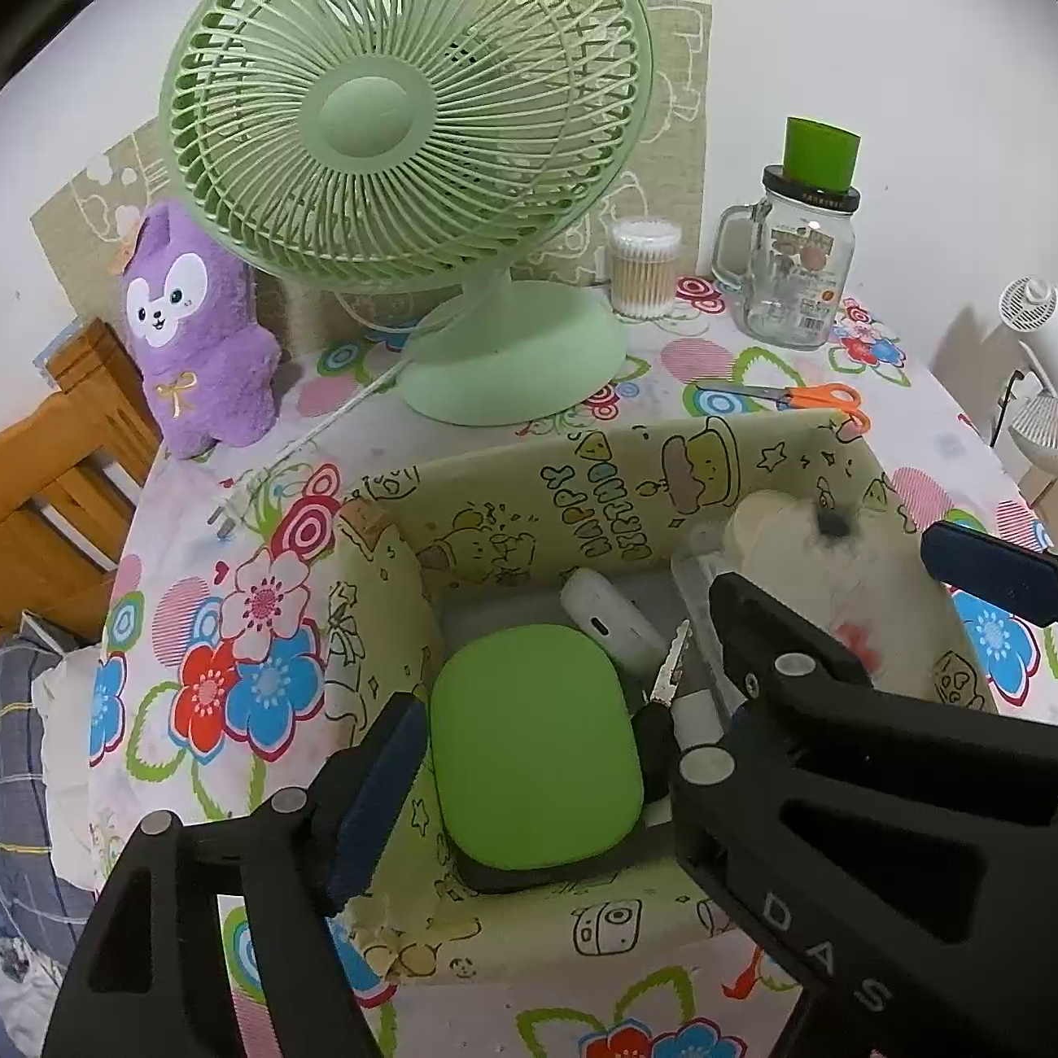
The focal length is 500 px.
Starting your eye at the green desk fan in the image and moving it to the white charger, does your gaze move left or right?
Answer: Right
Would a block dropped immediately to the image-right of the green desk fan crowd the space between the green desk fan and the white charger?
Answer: Yes
